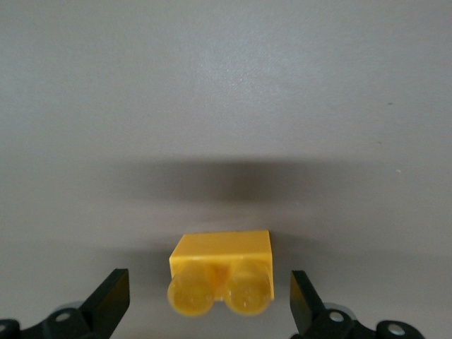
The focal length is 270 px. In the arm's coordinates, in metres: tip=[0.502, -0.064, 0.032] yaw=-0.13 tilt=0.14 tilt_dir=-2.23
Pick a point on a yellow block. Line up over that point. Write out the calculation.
Yellow block: pixel (227, 266)
Where the gripper would land: (211, 276)
Error right in the image ≈ 0.010 m
Error up in the image ≈ 0.007 m
Image right, in the arm's axes = (cos(yaw), sin(yaw)) = (cos(-0.13), sin(-0.13)) = (0.992, -0.130)
Image up, in the arm's axes = (-sin(yaw), cos(yaw)) = (0.130, 0.992)
Move = error right × image right + error up × image up = 0.010 × (0.992, -0.130) + 0.007 × (0.130, 0.992) = (0.011, 0.006) m
Target = tip + move = (0.502, -0.064) + (0.011, 0.006) = (0.513, -0.058) m
Distance to move = √(0.011² + 0.006²) = 0.013 m
Lined up to begin with (within 0.02 m)? 0.013 < 0.02, so yes
